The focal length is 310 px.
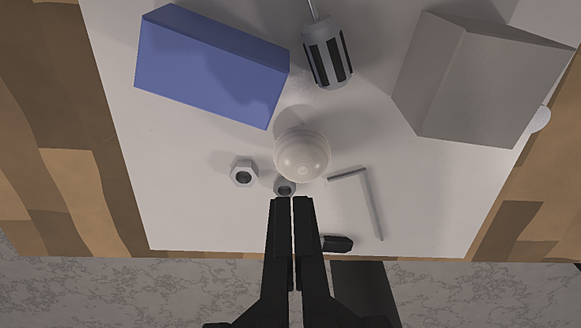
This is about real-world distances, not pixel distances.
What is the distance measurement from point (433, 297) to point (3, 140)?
86.37 inches

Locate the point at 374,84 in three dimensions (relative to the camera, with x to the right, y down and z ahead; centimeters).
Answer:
(5.7, -5.4, 20.9)

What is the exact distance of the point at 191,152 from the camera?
0.24m

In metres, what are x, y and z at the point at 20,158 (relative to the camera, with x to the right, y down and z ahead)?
(-0.205, -0.004, 0.242)

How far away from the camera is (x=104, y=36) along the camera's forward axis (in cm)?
19.1

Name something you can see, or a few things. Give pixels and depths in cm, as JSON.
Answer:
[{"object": "nut", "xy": [284, 191], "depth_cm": 25.7}, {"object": "screwdriver", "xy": [324, 45], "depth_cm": 17.3}, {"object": "plug", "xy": [336, 244], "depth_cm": 28.7}, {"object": "hex key", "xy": [369, 193], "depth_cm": 25.8}, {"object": "cube", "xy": [475, 79], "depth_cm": 15.0}, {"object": "ball", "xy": [301, 153], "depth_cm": 19.7}]

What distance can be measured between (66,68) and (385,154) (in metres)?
0.23

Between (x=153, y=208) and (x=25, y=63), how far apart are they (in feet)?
0.44

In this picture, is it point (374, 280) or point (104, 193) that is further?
point (374, 280)

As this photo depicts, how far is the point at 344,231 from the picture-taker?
0.29 metres

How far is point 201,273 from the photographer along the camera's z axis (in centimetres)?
179.4

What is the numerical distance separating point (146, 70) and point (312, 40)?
0.291 ft

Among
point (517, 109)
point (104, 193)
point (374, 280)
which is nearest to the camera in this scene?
point (517, 109)

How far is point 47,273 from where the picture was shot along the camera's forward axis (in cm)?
178.5

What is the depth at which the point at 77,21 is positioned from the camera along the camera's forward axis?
0.19 metres

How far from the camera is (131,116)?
0.728ft

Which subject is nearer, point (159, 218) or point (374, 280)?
point (159, 218)

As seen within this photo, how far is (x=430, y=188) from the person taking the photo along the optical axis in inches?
10.25
